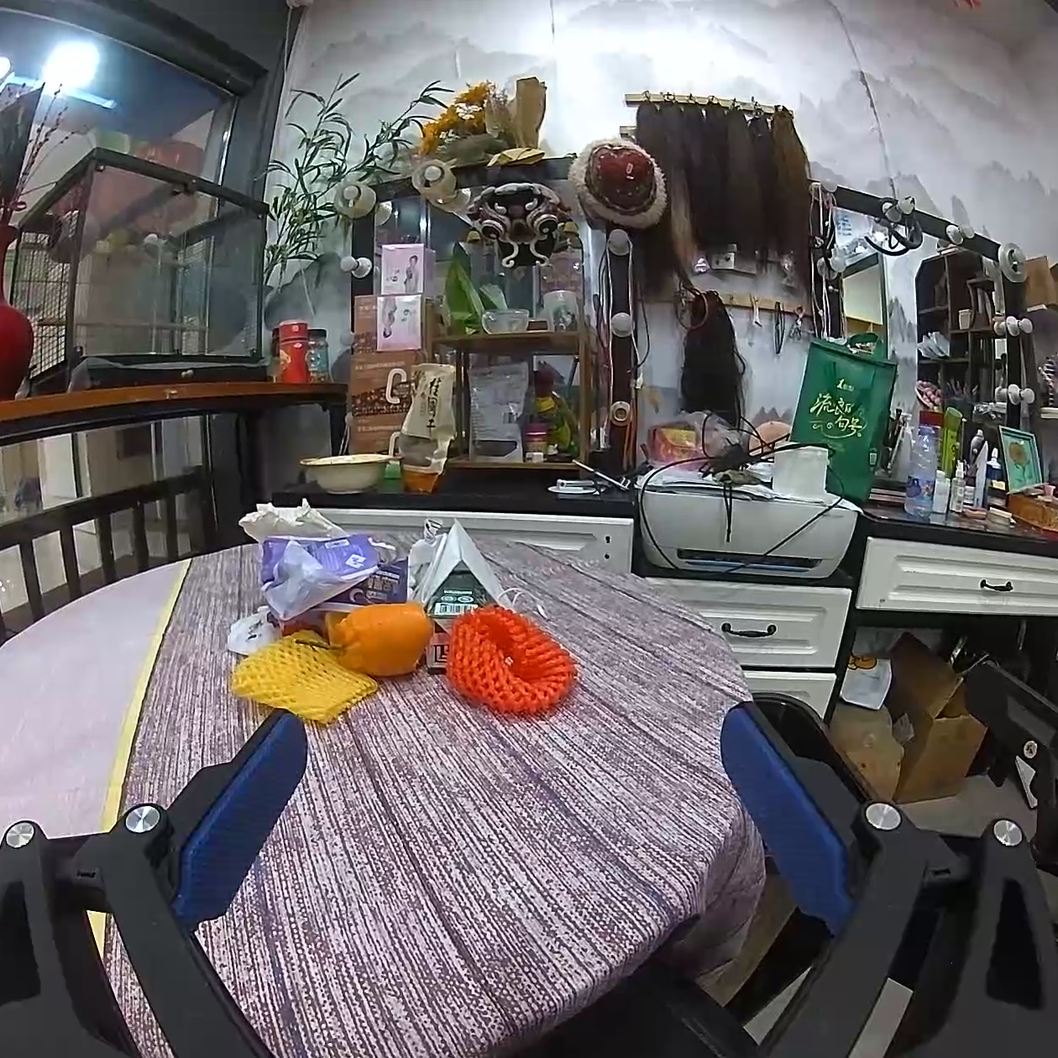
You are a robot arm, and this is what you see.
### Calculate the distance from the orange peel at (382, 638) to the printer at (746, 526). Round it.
69 cm

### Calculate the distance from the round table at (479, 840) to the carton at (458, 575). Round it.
24 cm

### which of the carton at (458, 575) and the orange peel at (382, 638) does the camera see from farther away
The carton

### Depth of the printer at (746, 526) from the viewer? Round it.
82 cm

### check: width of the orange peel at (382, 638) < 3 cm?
No

